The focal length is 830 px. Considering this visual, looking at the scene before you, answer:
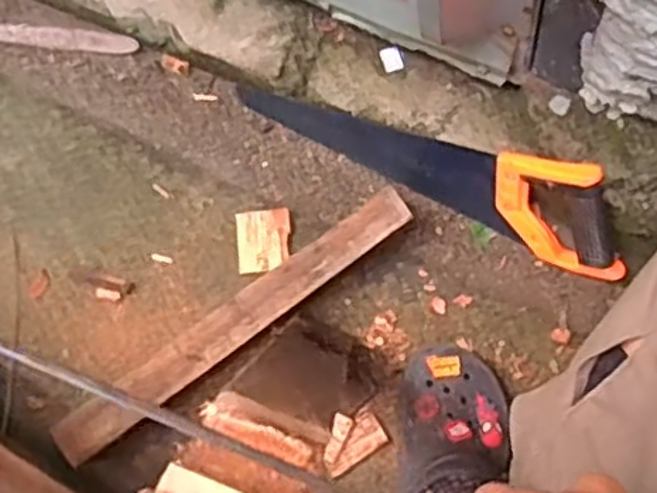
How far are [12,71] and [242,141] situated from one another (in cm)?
27.4

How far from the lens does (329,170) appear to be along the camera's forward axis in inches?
34.66

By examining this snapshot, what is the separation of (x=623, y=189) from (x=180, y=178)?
456 mm

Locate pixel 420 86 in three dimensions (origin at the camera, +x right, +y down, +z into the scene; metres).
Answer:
(0.093, -0.161, 0.820)

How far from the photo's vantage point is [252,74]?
85.9cm

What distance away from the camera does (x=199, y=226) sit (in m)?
0.883

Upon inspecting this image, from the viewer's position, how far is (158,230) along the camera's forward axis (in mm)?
888

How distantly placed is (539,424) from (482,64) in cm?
33.3

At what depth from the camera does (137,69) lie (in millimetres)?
946

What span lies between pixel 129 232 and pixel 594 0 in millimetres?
528

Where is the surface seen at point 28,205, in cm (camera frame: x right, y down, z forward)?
(-30.4, -4.6, 91.3)

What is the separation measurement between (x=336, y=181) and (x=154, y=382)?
263 mm

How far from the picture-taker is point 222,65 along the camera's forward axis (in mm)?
892

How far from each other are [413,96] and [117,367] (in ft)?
1.291

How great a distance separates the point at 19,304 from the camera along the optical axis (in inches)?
34.99

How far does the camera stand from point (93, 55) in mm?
961

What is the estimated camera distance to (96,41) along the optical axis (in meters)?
0.960

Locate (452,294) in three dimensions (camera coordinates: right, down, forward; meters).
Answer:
(0.125, 0.047, 0.819)
